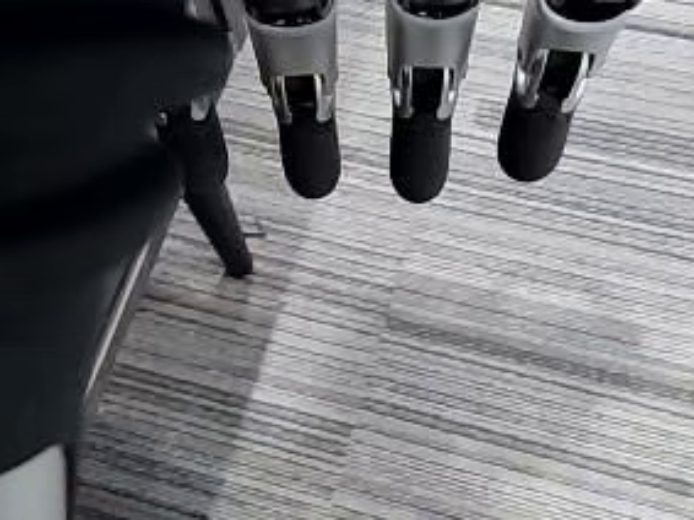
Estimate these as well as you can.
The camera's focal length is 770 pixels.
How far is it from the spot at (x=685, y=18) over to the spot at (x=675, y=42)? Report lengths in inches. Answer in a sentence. The spot at (x=685, y=18) and the spot at (x=675, y=42) sit about 1.1 inches from each other.
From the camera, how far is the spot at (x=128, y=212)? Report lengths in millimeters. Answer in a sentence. Looking through the camera, the spot at (x=128, y=212) is about 67 millimeters away.
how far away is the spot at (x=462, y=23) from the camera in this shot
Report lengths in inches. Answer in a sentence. The camera sees the spot at (x=462, y=23) at a depth of 5.9 inches.
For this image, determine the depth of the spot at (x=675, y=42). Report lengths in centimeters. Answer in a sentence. The depth of the spot at (x=675, y=42) is 72.1 centimeters.
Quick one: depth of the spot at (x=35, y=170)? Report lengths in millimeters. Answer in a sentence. The spot at (x=35, y=170) appears at a camera distance of 59 millimeters.
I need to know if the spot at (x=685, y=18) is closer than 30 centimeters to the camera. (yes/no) No
